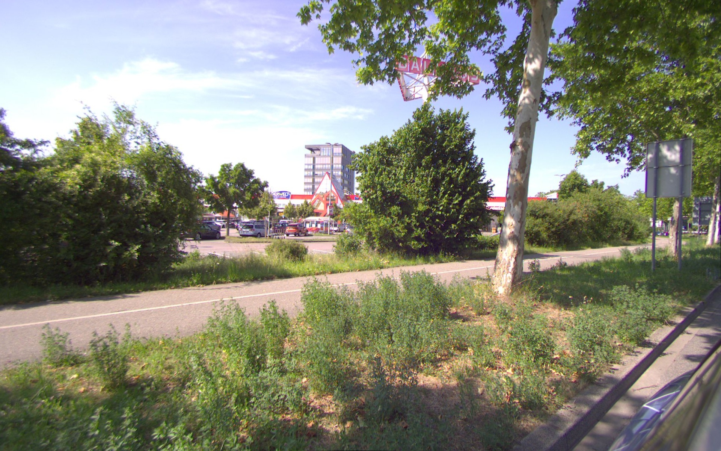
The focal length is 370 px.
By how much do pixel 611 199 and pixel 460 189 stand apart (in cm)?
2471

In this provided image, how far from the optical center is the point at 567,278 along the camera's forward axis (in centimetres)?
990

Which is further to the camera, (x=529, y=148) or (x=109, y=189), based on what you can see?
(x=109, y=189)

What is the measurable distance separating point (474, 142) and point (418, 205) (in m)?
5.18

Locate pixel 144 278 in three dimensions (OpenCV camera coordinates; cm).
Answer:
(-488, 127, 859)

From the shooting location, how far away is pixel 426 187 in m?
15.5

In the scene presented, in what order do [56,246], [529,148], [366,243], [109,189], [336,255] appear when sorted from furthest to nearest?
[366,243]
[336,255]
[109,189]
[56,246]
[529,148]

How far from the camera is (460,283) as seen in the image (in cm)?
830

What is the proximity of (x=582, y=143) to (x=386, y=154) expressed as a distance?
9082 millimetres

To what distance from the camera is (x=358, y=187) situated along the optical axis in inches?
594

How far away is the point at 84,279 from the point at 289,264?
16.2 feet

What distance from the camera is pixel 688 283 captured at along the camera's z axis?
8.22 meters

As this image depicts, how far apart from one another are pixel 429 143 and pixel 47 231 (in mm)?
12842

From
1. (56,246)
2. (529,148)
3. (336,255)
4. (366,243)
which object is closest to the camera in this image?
(529,148)

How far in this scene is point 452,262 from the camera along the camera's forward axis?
571 inches

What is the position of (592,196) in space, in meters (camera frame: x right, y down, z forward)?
(21.18, -2.10, 33.29)

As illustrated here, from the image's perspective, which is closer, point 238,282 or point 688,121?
point 238,282

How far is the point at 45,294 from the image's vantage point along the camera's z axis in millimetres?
6869

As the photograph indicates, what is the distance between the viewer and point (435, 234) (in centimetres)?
1564

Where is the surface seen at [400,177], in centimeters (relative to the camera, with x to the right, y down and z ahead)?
(180, -168, 1499)

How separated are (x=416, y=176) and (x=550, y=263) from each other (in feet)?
21.2

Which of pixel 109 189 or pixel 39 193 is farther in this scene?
pixel 109 189

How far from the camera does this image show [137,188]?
28.6 ft
